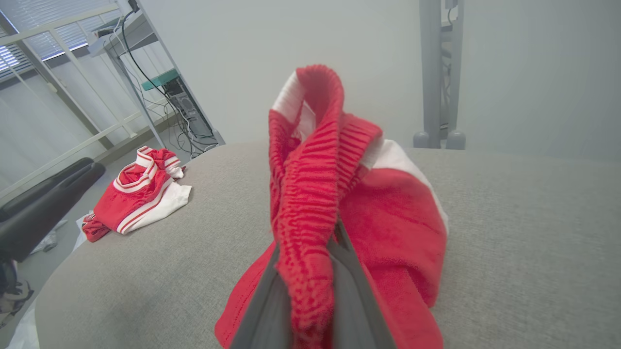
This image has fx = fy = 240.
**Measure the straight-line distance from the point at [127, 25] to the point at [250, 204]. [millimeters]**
Approximately 1312 mm.

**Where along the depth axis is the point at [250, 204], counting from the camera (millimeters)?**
Approximately 340 mm.

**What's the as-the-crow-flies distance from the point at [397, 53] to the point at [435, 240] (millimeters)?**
Approximately 510 mm.

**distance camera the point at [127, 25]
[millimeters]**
Approximately 1063 mm.

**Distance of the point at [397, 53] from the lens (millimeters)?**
Approximately 511 mm.

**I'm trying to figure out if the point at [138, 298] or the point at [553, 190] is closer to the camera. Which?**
The point at [553, 190].

